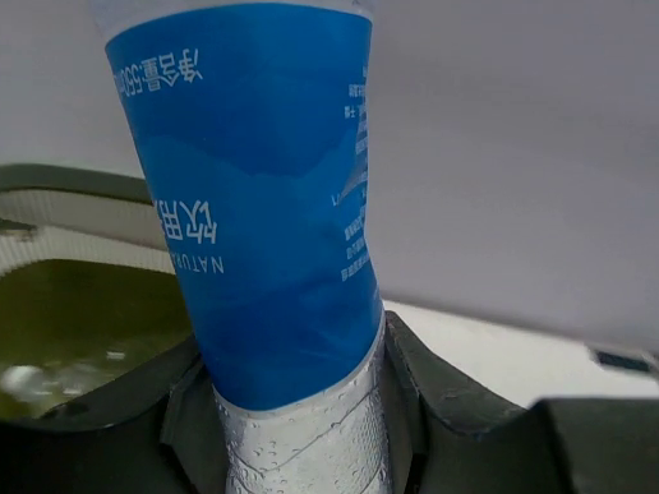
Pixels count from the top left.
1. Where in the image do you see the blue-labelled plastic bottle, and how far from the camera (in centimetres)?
(x=256, y=208), 9 cm
